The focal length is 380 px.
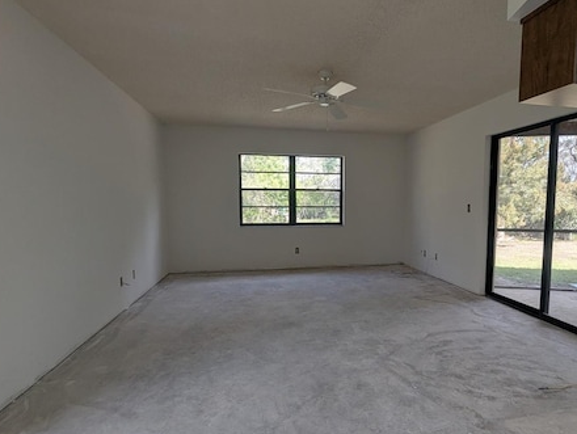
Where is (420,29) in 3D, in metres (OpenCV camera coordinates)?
(0.96, -1.35, 2.68)

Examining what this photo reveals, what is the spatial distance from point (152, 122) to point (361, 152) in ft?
11.5

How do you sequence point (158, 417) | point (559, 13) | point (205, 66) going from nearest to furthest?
point (559, 13) < point (158, 417) < point (205, 66)

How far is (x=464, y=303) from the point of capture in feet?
14.4

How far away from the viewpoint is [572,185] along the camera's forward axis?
154 inches

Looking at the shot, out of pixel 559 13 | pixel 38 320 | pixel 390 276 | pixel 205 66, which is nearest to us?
pixel 559 13

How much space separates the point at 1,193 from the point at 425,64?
131 inches

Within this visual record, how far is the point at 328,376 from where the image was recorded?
2683mm

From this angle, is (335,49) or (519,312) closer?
(335,49)

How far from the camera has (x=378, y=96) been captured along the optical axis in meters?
4.45

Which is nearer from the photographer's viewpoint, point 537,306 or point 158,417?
point 158,417

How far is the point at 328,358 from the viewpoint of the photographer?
2998mm

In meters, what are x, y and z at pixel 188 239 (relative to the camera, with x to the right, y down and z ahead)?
(-1.68, 0.40, 6.83)

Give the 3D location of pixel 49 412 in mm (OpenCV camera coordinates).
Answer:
(-1403, 1170, 2435)

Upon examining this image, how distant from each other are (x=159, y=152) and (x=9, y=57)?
146 inches

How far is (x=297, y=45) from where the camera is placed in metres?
3.06

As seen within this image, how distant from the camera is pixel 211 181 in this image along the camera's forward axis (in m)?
6.78

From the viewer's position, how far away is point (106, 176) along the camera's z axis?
4.09m

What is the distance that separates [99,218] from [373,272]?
430cm

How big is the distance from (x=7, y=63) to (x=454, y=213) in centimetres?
507

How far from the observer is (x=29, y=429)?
7.44 ft

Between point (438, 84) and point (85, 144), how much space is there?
3486mm

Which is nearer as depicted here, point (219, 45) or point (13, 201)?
point (13, 201)
